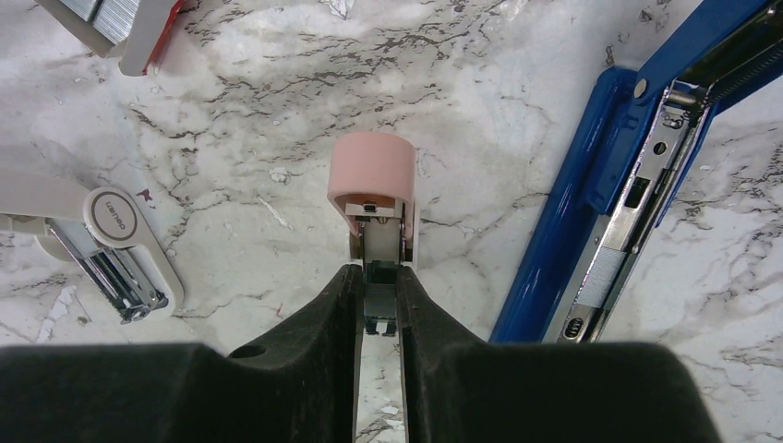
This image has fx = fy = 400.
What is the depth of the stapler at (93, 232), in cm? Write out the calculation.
Physical size ≈ 3.4 cm
Endpoints: (73, 260), (124, 193)
Apparent size = sqrt((124 - 73)^2 + (260 - 193)^2) = 84 px
Depth = focal length * physical size / apparent size = 400 * 3.4 / 84 = 16.2 cm
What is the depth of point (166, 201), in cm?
17.4
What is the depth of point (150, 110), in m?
0.159
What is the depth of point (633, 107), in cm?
12.8
